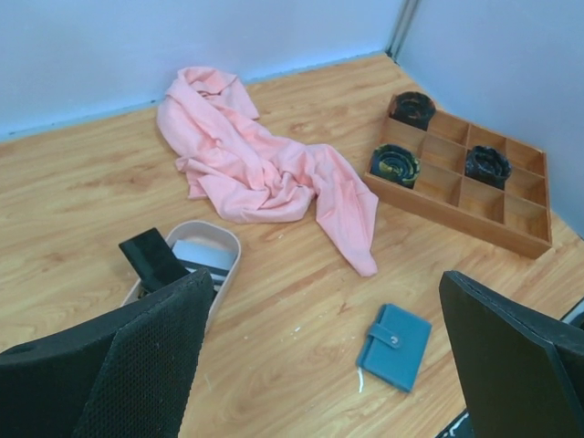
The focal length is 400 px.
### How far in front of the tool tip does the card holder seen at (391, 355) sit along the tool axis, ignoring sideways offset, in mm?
The axial distance from the jaws to the card holder seen at (391, 355) is 125 mm.

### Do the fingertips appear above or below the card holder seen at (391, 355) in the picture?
The fingertips appear above the card holder seen at (391, 355) in the picture.

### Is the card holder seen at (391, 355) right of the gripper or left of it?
To center on the card holder seen at (391, 355), the arm must translate right.

